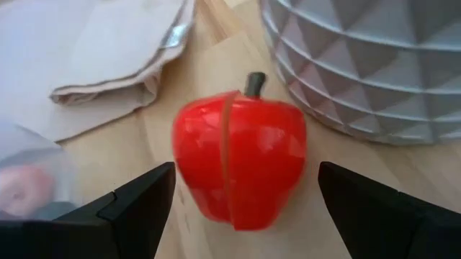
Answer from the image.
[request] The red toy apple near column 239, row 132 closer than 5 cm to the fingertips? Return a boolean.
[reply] true
